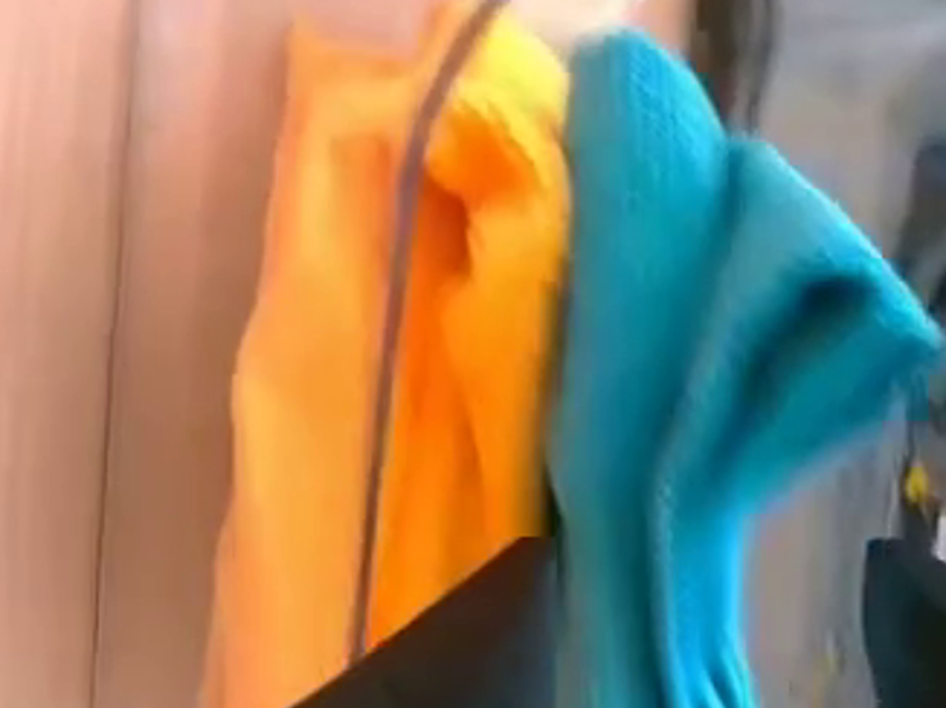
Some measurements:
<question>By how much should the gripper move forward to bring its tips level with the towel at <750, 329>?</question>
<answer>2.3 cm.</answer>
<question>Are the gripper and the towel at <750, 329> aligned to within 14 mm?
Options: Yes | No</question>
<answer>No</answer>
